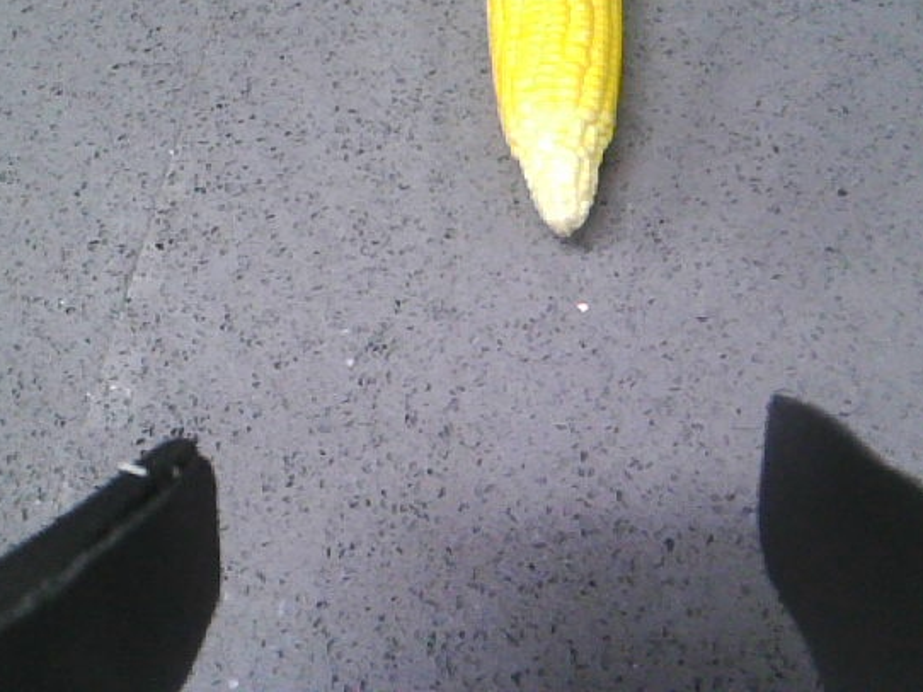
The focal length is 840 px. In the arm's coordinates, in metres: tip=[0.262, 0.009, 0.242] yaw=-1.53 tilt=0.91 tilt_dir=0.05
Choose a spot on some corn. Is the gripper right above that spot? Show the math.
Corn: at (556, 12)
Spot straight below the gripper: (508, 633)
Gap right in the image ≈ 0.021 m
Gap up in the image ≈ 0.182 m
Image right, in the arm's axes = (cos(yaw), sin(yaw)) = (cos(-1.53), sin(-1.53)) = (0.041, -0.999)
Image up, in the arm's axes = (-sin(yaw), cos(yaw)) = (0.999, 0.041)
Move = gap right × image right + gap up × image up = 0.021 × (0.041, -0.999) + 0.182 × (0.999, 0.041) = (0.183, -0.014) m
Goal = tip + move = (0.262, 0.009) + (0.183, -0.014) = (0.445, -0.005) m
Length of the move = √(0.183² + (-0.014)²) = 0.184 m
Lined up (within 0.02 m)? 0.184 ≥ 0.02, so no
